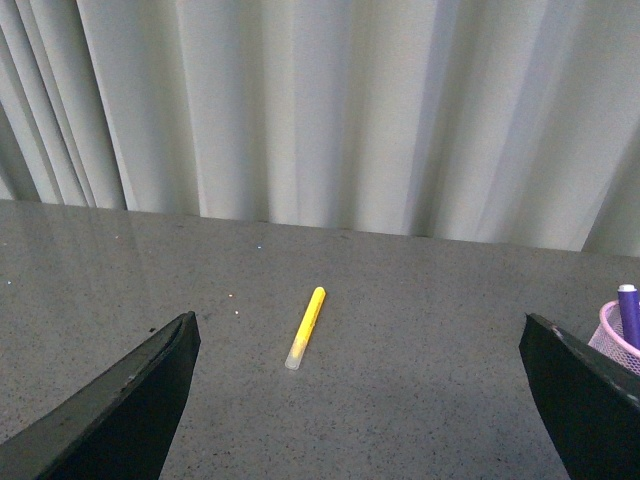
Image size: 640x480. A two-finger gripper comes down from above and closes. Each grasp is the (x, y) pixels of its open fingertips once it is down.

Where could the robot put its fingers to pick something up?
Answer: [[297, 315], [324, 321]]

